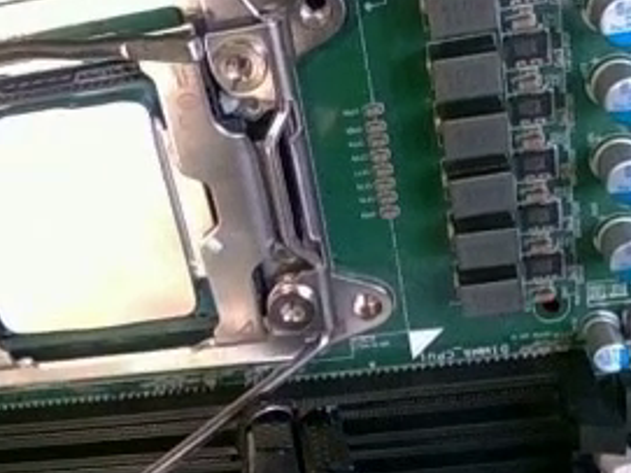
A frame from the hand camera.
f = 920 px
1. From the camera's point of view, is the small capacitors at (620, 87) or pixel (601, 415) farther away?
pixel (601, 415)
2. Compare the depth of pixel (396, 355) and pixel (455, 161); which is closer to the camera?
pixel (455, 161)
3. Tell me if pixel (84, 133) is farther away than pixel (441, 371). True or false?
false
